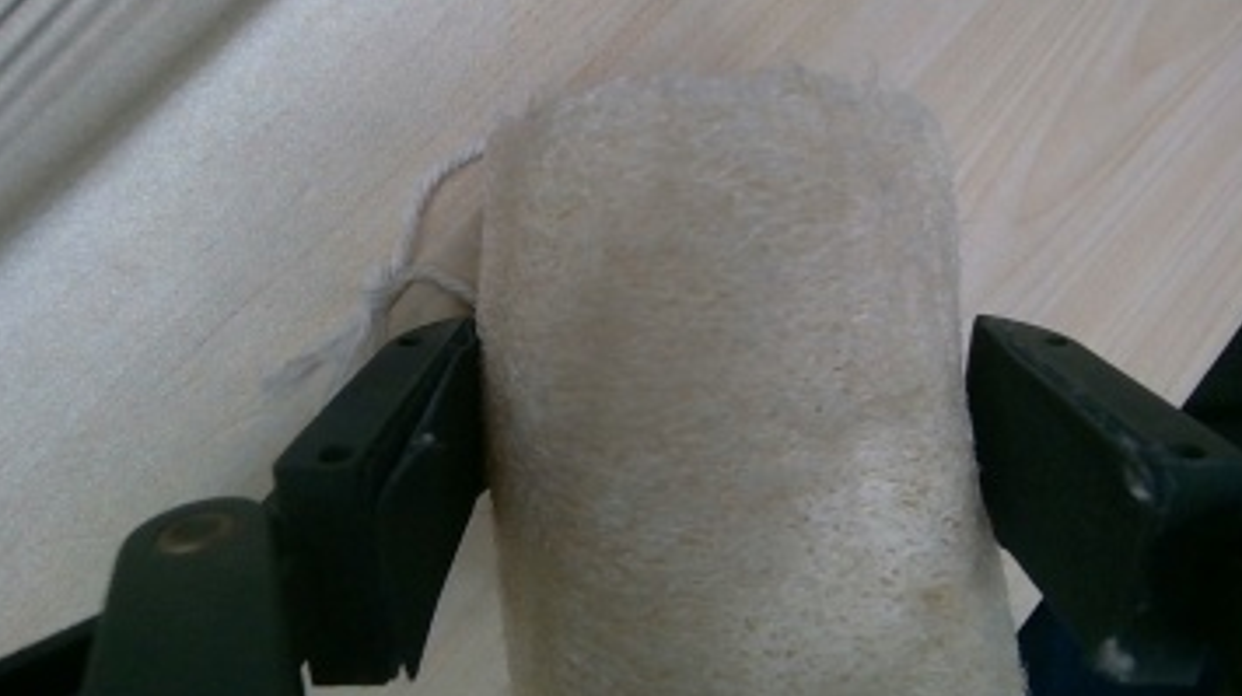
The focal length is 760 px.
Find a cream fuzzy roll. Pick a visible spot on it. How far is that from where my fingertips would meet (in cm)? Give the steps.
Where the fingertips would meet: pixel (719, 362), depth ≈ 11.2 cm
Cream fuzzy roll: pixel (757, 589), depth ≈ 7.5 cm
Ahead = object depth - fingertip depth = 7.5 - 11.2 = -3.7 cm
Right of the fingertips ≈ 0.0 cm
Down from the fingertips ≈ 2.0 cm
Total distance = √(ahead² + right² + down²) = √((-3.7)² + 0.0² + 2.0²) = 4.2 cm
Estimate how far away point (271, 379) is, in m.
0.109
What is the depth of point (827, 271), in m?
0.079
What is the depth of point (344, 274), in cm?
11.1
